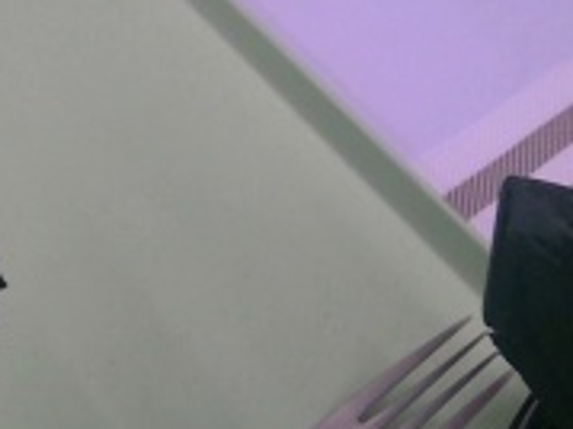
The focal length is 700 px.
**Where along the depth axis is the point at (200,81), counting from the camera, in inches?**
9.7 inches

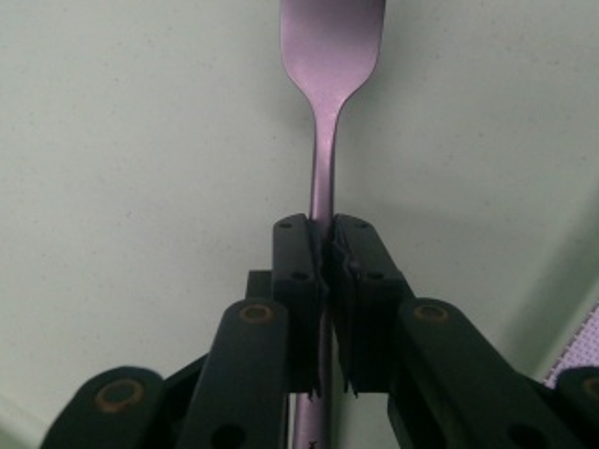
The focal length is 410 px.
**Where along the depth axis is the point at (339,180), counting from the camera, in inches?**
4.7 inches

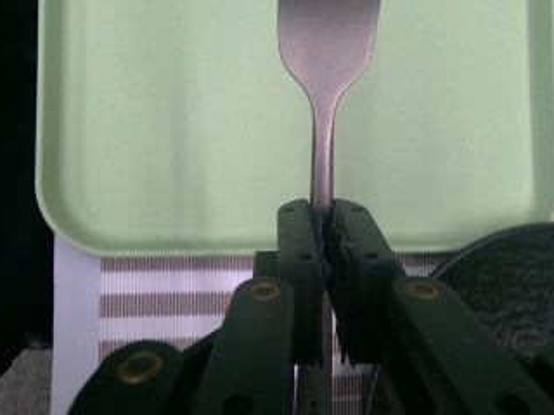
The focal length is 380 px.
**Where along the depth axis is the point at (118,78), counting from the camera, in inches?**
7.5 inches

